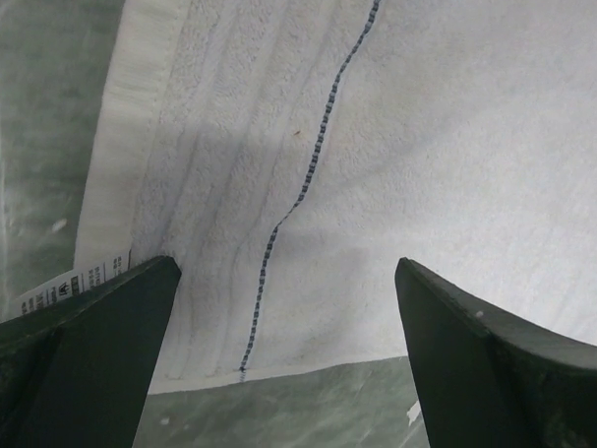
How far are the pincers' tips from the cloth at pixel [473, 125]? 10.5 cm.
